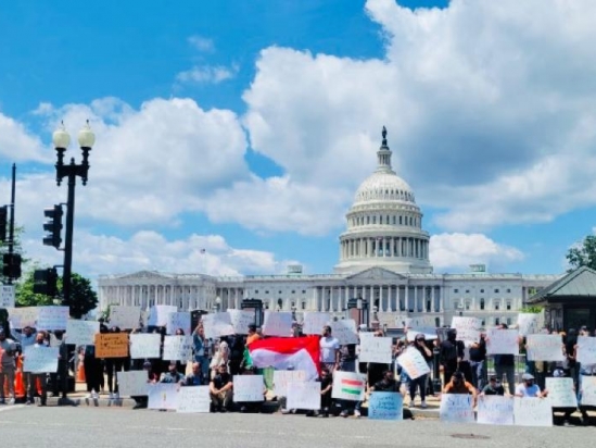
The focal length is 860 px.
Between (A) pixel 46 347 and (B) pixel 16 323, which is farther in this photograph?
(B) pixel 16 323

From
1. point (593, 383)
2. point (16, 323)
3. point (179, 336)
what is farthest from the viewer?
point (16, 323)

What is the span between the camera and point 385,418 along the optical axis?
19.0 meters

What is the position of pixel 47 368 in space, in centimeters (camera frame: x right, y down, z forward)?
(-609, 350, 2116)

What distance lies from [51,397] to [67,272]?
3226mm

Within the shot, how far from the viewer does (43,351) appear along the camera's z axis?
69.8ft

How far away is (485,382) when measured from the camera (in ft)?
71.8

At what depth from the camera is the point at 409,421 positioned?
18705 millimetres

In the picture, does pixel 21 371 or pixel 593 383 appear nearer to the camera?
pixel 593 383

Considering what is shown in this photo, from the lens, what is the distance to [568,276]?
26.1m

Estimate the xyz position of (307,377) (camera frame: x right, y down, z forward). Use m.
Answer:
(0.23, 3.64, 20.36)

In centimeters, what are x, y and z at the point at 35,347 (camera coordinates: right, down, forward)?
(-641, 301, 2124)

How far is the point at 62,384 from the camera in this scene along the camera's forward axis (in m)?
22.5

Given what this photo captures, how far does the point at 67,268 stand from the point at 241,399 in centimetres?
623

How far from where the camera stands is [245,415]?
63.0ft

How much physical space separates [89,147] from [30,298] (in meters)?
58.0

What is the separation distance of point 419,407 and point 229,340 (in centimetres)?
615

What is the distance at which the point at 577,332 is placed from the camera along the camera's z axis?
2316cm

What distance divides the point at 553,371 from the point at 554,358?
2.66 ft

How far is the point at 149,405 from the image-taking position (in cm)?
2061

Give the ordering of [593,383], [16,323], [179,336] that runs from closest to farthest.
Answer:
1. [593,383]
2. [179,336]
3. [16,323]

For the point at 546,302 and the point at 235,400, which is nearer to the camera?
the point at 235,400

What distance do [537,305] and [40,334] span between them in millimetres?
16501
